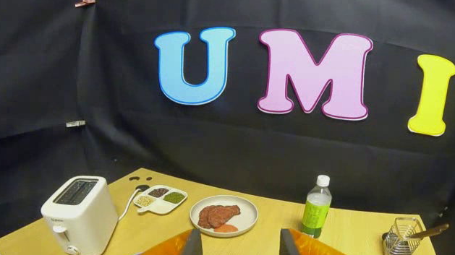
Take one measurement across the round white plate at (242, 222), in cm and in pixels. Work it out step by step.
Physical size: about 20.2 cm
Opposite edges: (189, 216), (257, 216)
Apparent size = 257 - 189 = 68 px
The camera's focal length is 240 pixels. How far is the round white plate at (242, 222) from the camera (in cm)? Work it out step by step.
Distance = focal length * physical size / apparent size = 240 * 20.2 / 68 = 71.3 cm
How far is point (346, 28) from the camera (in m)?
0.613
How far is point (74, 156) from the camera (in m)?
1.020
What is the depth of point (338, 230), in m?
0.603
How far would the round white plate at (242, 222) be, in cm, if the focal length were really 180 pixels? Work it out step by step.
Distance = focal length * physical size / apparent size = 180 * 20.2 / 68 = 53.5 cm
